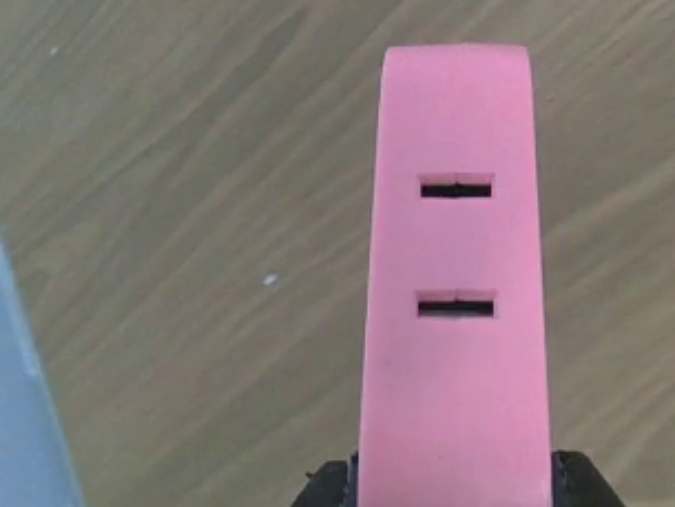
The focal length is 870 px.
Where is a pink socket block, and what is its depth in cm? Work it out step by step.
Pixel: (452, 446)
Endpoints: (366, 345), (543, 340)
Apparent size = sqrt((543 - 366)^2 + (345 - 340)^2) = 177 px
Actual size: about 1.6 cm
Distance = focal length * actual size / apparent size = 870 * 1.6 / 177 = 7.9 cm
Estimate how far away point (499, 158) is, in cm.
8.8
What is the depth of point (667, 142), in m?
0.198
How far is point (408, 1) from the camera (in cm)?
24.1
